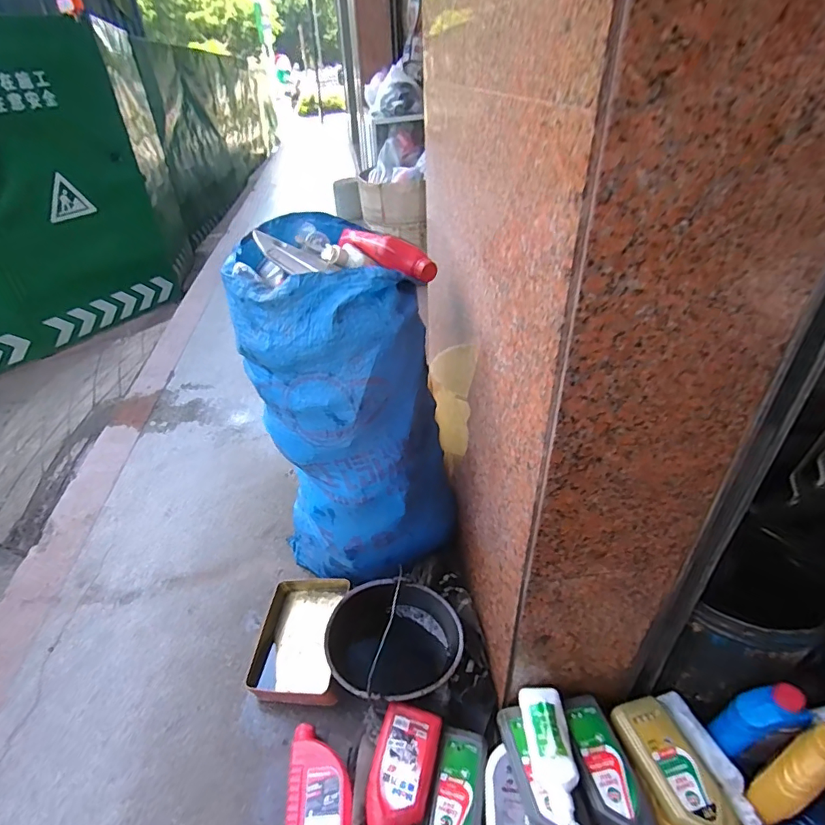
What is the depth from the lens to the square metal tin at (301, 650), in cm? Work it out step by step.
Edges: (299, 580), (299, 705)
Real span across the view ≈ 31.0 cm
Apparent span = 705 - 580 = 125 px
Focal length ≈ 490 px
Distance from the camera = focal length · real span / apparent span = 490 · 31.0 / 125 = 121.5 cm
